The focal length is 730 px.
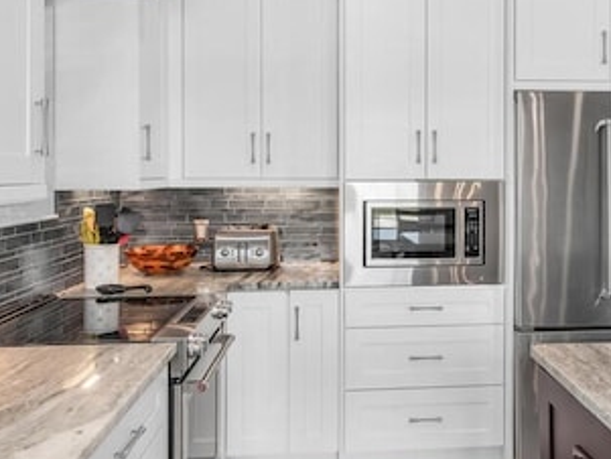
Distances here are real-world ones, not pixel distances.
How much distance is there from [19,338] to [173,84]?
1681 millimetres

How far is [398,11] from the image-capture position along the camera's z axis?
3.29m

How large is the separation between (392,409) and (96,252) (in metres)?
1.49

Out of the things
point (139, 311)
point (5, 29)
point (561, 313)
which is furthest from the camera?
point (561, 313)

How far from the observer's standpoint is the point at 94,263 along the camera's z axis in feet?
10.7

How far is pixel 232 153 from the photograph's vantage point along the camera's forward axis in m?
3.67

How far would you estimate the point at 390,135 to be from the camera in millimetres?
3338

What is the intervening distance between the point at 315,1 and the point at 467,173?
1156 mm

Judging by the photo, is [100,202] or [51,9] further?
[100,202]

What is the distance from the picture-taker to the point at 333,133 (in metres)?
3.65

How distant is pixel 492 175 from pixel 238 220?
145cm

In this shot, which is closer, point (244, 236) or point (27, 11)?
point (27, 11)

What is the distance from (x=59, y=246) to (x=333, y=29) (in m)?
1.62

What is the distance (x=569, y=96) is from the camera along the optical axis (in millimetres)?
3178

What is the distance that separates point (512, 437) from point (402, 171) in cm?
133

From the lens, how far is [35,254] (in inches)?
121

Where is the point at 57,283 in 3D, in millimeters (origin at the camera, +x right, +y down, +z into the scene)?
(-1038, 222, 3326)

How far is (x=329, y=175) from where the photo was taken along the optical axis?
3667 millimetres

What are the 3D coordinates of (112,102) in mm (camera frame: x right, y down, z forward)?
(-764, -517, 3067)

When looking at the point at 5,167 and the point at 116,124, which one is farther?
the point at 116,124

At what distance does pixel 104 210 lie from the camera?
3.80 m

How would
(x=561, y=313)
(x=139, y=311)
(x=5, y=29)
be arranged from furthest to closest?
(x=561, y=313) > (x=139, y=311) > (x=5, y=29)

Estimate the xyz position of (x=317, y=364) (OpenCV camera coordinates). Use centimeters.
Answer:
(7, 62, 345)
